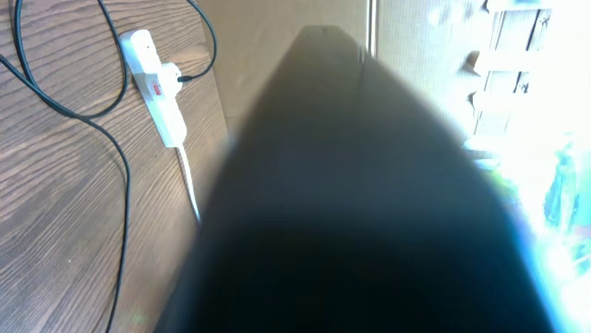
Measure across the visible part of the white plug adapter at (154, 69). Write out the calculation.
True size ≈ 19.9 cm
Endpoints: (136, 30), (185, 136)
Size in the image = sqrt((185 - 136)^2 + (136 - 30)^2) = 117 px
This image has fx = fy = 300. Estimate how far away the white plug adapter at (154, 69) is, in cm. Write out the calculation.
Depth = focal length * true size / size in the image = 300 * 19.9 / 117 = 51.0 cm
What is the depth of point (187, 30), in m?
0.69
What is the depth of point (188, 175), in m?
0.65
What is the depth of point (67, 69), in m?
0.36
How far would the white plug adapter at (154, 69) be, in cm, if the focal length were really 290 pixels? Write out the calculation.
Depth = focal length * true size / size in the image = 290 * 19.9 / 117 = 49.3 cm
